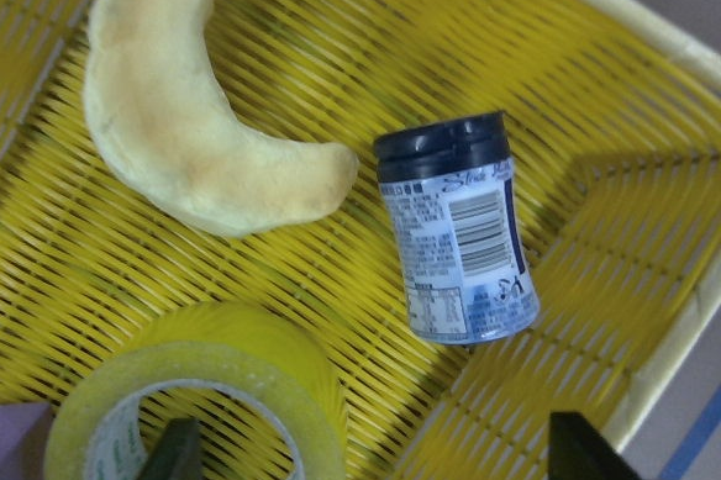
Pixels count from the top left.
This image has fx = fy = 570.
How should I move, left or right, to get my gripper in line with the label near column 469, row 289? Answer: Right
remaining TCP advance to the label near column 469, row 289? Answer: 41 millimeters
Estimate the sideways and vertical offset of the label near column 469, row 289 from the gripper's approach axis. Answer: 36 millimeters to the right, then 31 millimeters up
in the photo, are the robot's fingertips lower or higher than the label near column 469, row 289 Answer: Lower
